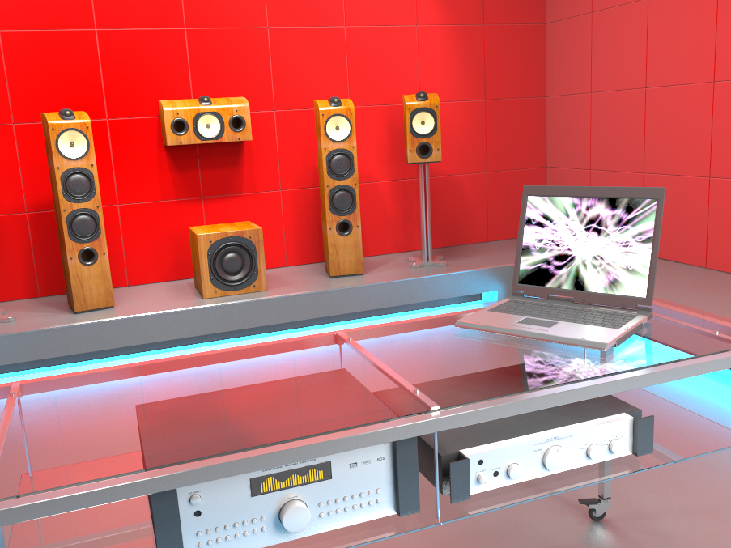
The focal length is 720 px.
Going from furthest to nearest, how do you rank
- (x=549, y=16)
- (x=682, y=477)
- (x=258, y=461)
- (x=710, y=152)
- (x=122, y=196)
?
(x=549, y=16)
(x=122, y=196)
(x=710, y=152)
(x=682, y=477)
(x=258, y=461)

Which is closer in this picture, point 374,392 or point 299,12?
point 374,392

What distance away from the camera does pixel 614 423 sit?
1.36 meters

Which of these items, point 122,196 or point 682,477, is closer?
point 682,477

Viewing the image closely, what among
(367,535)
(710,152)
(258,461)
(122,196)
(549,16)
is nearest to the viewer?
(258,461)

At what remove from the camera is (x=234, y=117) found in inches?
165

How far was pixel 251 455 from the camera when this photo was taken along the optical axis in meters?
1.07

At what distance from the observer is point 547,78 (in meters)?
5.12

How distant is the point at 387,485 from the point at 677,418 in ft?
2.44

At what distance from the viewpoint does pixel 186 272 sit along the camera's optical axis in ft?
14.7

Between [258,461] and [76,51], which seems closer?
[258,461]

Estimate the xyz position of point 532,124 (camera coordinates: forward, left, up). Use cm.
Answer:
(517, -120, 107)

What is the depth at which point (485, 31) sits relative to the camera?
16.1ft

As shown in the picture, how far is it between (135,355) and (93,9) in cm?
197

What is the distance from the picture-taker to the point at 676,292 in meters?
3.52

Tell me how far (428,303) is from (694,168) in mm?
1686

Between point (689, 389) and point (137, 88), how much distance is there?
3.32m

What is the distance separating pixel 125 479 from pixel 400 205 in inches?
158

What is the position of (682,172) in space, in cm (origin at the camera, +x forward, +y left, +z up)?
(407, -179, 57)

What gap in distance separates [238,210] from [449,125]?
1.57 metres

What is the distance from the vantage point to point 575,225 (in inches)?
66.7

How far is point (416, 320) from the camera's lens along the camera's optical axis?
1686mm

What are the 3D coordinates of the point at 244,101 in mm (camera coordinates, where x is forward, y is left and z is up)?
(4216, 715, 1015)
